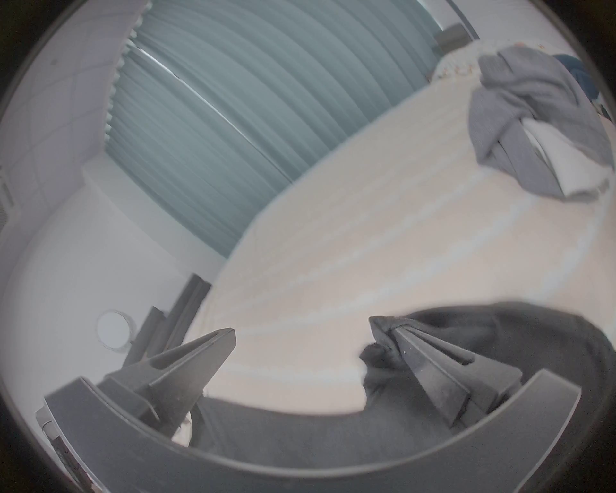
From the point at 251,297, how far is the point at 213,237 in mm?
2034

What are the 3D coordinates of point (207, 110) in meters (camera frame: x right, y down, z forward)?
(-0.850, -1.149, 1.026)

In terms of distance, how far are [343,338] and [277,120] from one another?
1.436m

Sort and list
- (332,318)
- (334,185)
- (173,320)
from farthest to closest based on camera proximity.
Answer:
1. (173,320)
2. (334,185)
3. (332,318)

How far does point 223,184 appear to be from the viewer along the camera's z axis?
1538 millimetres

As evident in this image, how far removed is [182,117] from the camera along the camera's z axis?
1036 mm

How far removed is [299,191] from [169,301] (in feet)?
6.951

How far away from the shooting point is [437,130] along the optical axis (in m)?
0.259

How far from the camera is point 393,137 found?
40.0 cm

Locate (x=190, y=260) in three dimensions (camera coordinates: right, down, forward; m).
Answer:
(-1.542, 0.181, 1.900)

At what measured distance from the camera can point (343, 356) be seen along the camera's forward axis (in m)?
0.151

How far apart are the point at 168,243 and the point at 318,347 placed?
2332 mm

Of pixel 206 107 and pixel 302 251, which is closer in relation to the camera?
pixel 302 251

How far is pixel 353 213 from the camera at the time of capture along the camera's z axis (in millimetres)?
308

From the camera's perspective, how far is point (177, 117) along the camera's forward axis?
1026mm

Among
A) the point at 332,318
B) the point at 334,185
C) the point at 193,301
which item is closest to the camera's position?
the point at 332,318

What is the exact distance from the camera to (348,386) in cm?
12.5

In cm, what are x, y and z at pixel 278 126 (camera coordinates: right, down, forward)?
(-22.7, -93.5, 111.4)

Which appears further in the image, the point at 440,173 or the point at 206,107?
the point at 206,107

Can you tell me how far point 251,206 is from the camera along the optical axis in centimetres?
168.8

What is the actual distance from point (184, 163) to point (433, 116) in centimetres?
201.0

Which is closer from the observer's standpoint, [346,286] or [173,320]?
[346,286]

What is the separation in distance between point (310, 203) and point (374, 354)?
1.549 feet
